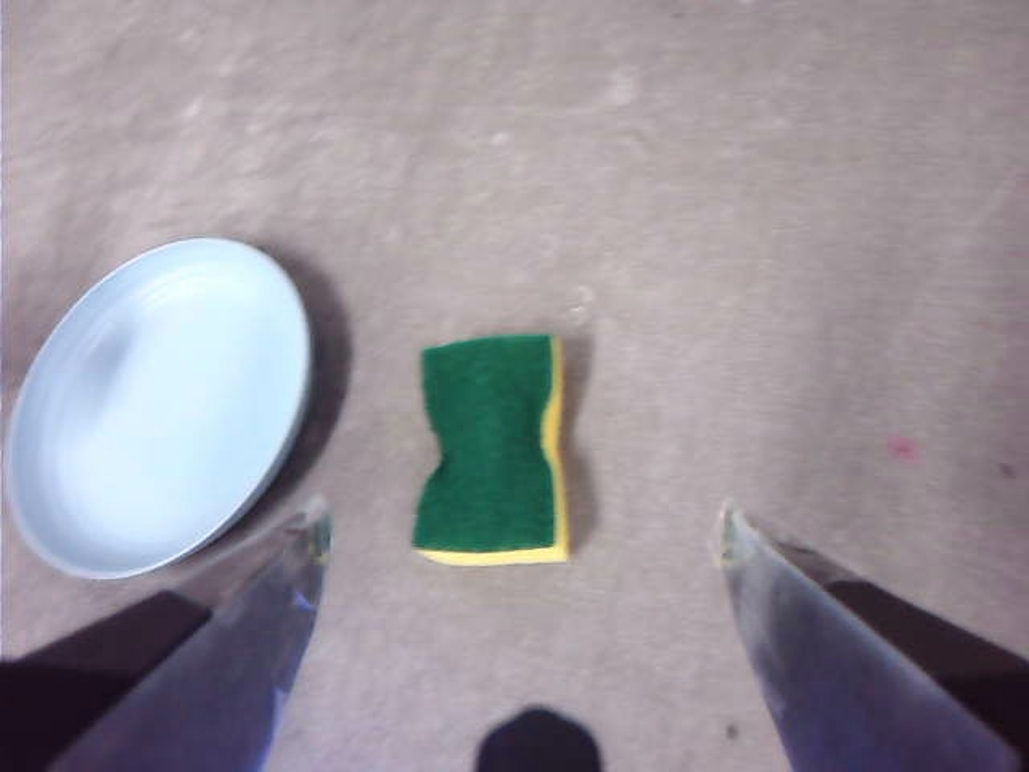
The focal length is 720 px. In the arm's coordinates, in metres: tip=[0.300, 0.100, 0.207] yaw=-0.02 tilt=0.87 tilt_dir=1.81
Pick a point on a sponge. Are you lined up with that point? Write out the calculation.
Sponge: at (491, 447)
Spot straight below the gripper: (655, 650)
Offset right in the image ≈ -0.064 m
Offset up in the image ≈ 0.082 m
Image right, in the arm's axes = (cos(yaw), sin(yaw)) = (cos(-0.02), sin(-0.02)) = (1.000, -0.020)
Image up, in the arm's axes = (-sin(yaw), cos(yaw)) = (0.020, 1.000)
Move = offset right × image right + offset up × image up = -0.064 × (1.000, -0.020) + 0.082 × (0.020, 1.000) = (-0.062, 0.083) m
Target = tip + move = (0.300, 0.100) + (-0.062, 0.083) = (0.238, 0.183) m
Length of the move = √((-0.062)² + 0.083²) = 0.104 m
Lined up (within 0.02 m)? 0.104 ≥ 0.02, so no
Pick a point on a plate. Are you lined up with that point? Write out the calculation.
Plate: at (158, 402)
Spot straight below the gripper: (655, 650)
Offset right in the image ≈ -0.280 m
Offset up in the image ≈ 0.140 m
Image right, in the arm's axes = (cos(yaw), sin(yaw)) = (cos(-0.02), sin(-0.02)) = (1.000, -0.020)
Image up, in the arm's axes = (-sin(yaw), cos(yaw)) = (0.020, 1.000)
Move = offset right × image right + offset up × image up = -0.280 × (1.000, -0.020) + 0.140 × (0.020, 1.000) = (-0.277, 0.146) m
Target = tip + move = (0.300, 0.100) + (-0.277, 0.146) = (0.023, 0.246) m
Length of the move = √((-0.277)² + 0.146²) = 0.313 m
Lined up (within 0.02 m)? 0.313 ≥ 0.02, so no
